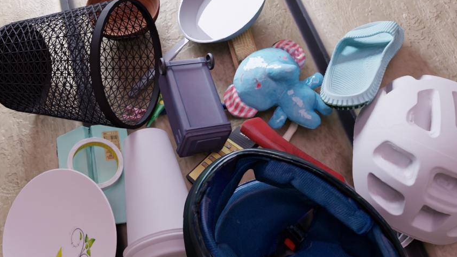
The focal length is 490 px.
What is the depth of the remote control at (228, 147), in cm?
85.1
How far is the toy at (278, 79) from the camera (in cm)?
85.0
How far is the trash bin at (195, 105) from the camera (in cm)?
84.5
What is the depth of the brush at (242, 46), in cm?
95.2
